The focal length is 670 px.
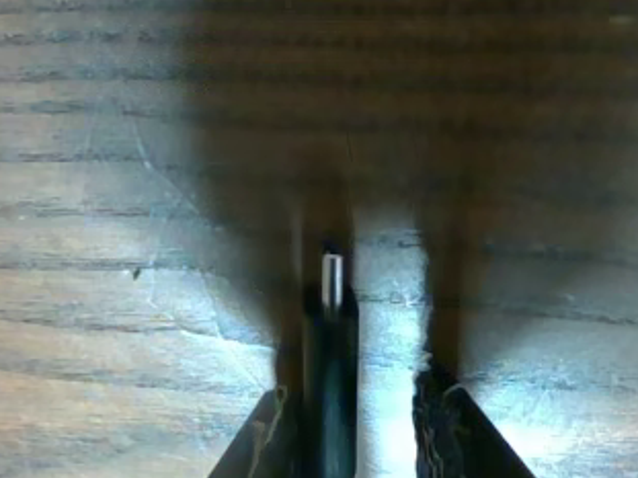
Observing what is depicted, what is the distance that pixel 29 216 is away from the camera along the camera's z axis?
0.087m

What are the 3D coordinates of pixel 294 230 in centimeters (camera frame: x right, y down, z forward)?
(-0.3, -0.1, 8.3)

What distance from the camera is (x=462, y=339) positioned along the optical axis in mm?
89

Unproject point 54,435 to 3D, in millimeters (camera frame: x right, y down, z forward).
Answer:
(-43, 32, 111)

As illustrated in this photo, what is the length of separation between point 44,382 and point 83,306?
0.018m

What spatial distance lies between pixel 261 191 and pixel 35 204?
0.030 meters

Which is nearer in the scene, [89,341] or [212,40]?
[212,40]

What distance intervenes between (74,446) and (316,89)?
0.246 feet

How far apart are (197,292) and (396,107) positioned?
3.7 centimetres

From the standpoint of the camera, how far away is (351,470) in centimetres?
10.3

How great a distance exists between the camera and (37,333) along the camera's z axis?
3.90 inches

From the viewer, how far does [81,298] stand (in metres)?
0.094

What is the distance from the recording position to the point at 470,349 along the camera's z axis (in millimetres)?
90

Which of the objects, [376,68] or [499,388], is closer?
[376,68]

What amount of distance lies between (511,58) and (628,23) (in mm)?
12

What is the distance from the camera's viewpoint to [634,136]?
7.0cm

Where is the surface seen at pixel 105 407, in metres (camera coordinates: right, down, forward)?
(-0.033, 0.026, 0.106)

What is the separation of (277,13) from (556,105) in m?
0.031

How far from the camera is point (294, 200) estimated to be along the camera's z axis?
0.266 feet

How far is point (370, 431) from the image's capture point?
0.101 m
